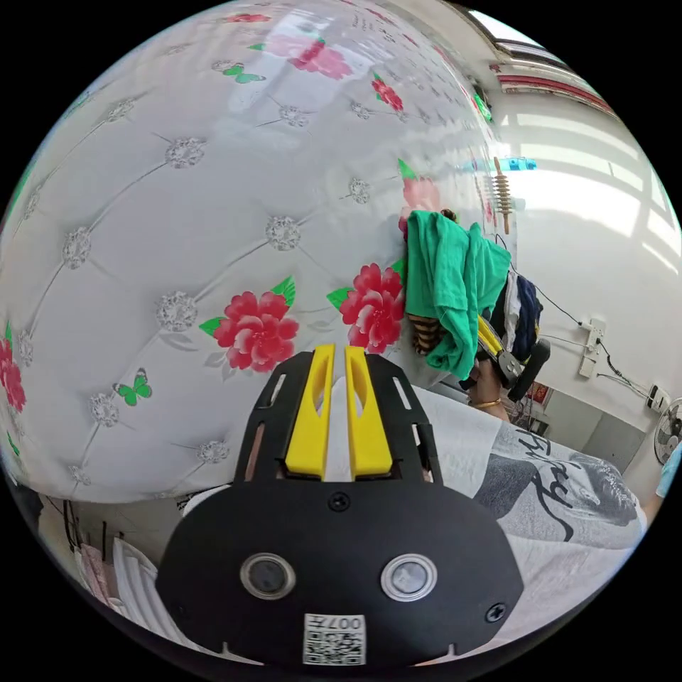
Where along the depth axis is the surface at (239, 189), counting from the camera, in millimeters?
about 138 mm
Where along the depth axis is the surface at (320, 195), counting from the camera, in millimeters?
about 188 mm
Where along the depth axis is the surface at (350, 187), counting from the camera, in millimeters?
about 207 mm
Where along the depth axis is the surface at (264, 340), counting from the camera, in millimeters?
about 206 mm
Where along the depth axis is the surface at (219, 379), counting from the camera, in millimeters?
about 186 mm
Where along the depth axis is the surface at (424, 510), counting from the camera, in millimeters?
about 43 mm
